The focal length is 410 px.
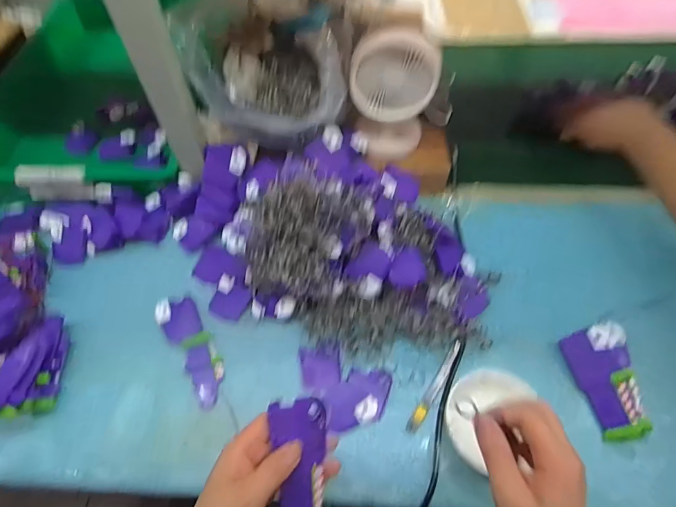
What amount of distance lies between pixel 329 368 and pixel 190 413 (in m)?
0.175

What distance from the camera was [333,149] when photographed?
0.565 m

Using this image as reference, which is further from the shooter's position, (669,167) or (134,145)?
(134,145)

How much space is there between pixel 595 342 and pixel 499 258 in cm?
15.2

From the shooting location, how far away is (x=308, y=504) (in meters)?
0.359

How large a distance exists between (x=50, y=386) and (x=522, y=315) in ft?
1.976

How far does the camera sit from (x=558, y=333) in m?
0.538

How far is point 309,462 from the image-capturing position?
1.186ft

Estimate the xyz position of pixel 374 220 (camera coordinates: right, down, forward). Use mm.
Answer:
(47, -43, 548)

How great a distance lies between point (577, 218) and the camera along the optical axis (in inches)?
24.99

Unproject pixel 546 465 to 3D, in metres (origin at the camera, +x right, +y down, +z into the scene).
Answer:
(0.148, 0.151, 0.304)

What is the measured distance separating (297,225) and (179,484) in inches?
12.56

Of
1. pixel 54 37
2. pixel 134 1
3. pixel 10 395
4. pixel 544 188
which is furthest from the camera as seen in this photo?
pixel 54 37

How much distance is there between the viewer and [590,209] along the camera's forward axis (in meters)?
0.647

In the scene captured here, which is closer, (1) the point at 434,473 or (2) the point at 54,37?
(1) the point at 434,473

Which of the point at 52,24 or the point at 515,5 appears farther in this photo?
the point at 515,5

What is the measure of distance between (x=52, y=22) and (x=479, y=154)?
87.9 cm

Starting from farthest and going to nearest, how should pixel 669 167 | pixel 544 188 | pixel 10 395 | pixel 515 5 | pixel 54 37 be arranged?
pixel 515 5, pixel 54 37, pixel 544 188, pixel 669 167, pixel 10 395

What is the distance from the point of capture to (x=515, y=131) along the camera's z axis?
0.769 meters

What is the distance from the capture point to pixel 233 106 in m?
0.502

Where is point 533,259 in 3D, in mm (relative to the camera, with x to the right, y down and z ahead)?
(269, 9, 591)

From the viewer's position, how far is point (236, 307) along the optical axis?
55.3 cm

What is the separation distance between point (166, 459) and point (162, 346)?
0.444 ft
